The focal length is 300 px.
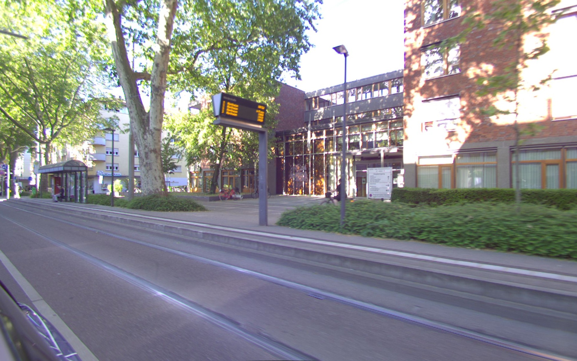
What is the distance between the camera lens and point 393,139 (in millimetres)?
26960

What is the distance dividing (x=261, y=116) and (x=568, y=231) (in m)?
7.08

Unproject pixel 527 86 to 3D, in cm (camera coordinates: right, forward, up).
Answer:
(473, 582, 176)

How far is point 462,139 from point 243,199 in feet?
59.1

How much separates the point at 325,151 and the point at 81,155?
163ft

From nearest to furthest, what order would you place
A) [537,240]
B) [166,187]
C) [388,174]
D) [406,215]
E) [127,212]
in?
[537,240], [406,215], [127,212], [166,187], [388,174]

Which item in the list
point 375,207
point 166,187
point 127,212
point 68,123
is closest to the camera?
point 375,207

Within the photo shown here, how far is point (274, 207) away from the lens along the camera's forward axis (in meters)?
19.2

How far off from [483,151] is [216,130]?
863 inches

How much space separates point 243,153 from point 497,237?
92.1ft

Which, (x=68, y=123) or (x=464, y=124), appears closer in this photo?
(x=464, y=124)

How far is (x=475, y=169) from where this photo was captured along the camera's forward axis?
1612 centimetres

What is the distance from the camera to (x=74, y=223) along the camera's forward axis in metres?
12.4

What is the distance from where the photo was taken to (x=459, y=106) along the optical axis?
1620 centimetres

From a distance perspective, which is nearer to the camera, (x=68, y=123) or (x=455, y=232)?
(x=455, y=232)

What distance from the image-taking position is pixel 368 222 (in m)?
7.47

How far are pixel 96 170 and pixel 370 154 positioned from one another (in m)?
50.7

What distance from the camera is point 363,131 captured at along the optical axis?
93.3ft

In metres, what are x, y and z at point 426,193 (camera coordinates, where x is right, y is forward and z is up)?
(7.36, 15.47, -0.72)

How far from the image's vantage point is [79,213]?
14310 mm

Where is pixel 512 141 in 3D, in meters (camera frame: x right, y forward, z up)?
(11.23, 14.70, 1.81)

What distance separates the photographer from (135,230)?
967cm
